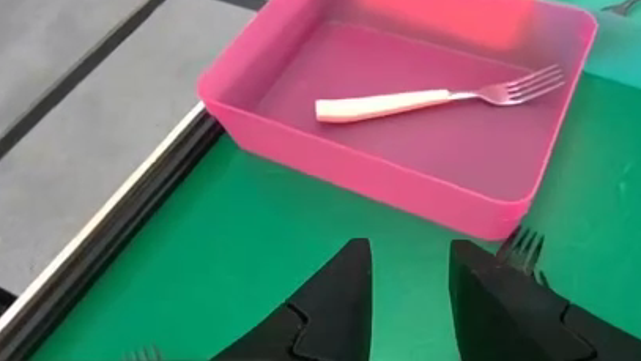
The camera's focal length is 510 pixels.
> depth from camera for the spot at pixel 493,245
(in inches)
13.5 in
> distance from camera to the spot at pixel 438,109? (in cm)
41.8 cm
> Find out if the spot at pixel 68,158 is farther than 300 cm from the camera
no
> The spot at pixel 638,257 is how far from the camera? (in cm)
32.1 cm
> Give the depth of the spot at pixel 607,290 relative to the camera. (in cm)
31.4 cm
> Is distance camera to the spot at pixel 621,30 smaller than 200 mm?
no
